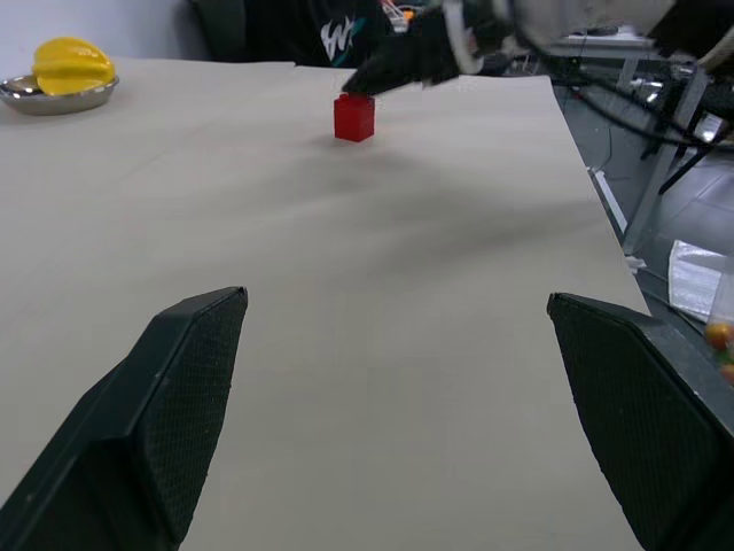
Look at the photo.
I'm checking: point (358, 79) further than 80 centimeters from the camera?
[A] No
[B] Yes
A
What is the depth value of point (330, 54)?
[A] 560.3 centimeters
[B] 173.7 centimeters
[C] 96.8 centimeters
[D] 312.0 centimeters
C
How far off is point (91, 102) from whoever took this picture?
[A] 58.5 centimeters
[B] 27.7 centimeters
A
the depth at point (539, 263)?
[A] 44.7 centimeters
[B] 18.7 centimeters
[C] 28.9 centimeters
C
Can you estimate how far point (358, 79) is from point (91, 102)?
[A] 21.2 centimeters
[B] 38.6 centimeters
B
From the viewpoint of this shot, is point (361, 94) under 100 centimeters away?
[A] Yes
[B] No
A
